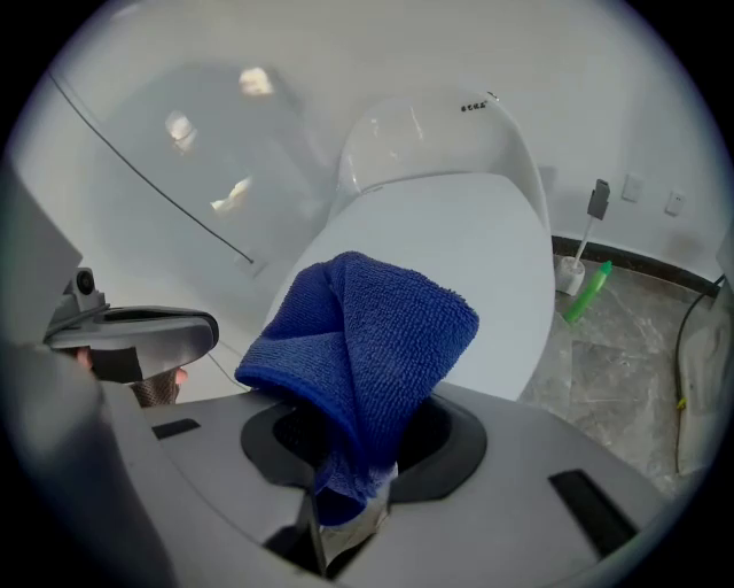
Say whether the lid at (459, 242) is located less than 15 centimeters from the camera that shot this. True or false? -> false
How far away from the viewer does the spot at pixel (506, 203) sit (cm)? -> 18.9 centimeters
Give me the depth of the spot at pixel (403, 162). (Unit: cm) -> 33.2 centimeters
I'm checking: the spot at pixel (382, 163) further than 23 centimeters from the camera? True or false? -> true
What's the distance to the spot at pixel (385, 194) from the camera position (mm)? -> 308 millimeters
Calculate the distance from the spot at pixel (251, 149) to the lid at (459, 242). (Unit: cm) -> 79.1 centimeters
